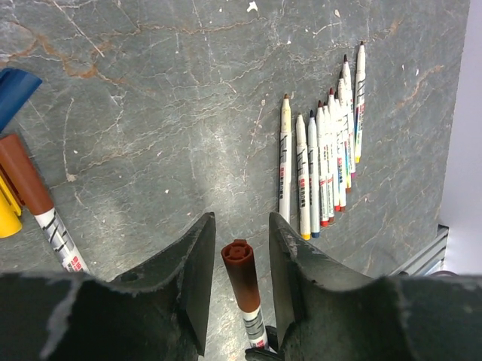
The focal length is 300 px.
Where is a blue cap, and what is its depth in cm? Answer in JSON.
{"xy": [19, 84], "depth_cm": 13.7}
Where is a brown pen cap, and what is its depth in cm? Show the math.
Pixel: (22, 174)
Edge pixels: (2, 139), (42, 213)
Apparent span = sqrt((42 - 2)**2 + (213 - 139)**2) = 84 px
Physical span ~ 4.1 cm
Depth = focal length * physical span / apparent span = 300 * 4.1 / 84 = 14.6 cm
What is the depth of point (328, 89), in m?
0.30
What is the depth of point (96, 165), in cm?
17.5
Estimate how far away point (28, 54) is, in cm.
14.6
